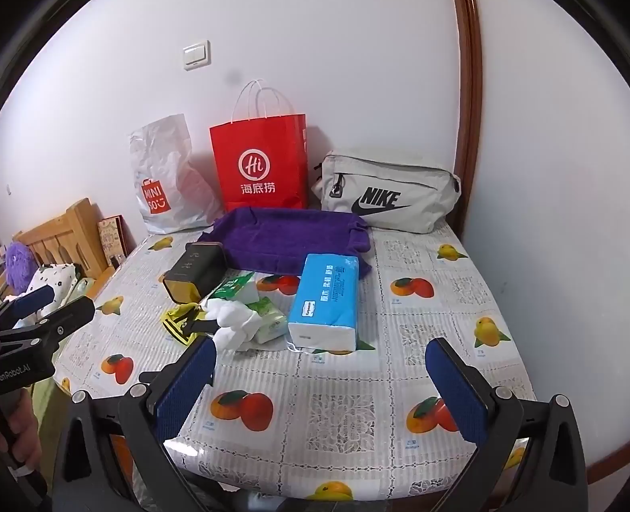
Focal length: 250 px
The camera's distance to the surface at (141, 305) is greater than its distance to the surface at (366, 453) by twenty centimetres.
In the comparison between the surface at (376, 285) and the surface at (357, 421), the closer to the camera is the surface at (357, 421).
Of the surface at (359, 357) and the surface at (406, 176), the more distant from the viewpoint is the surface at (406, 176).
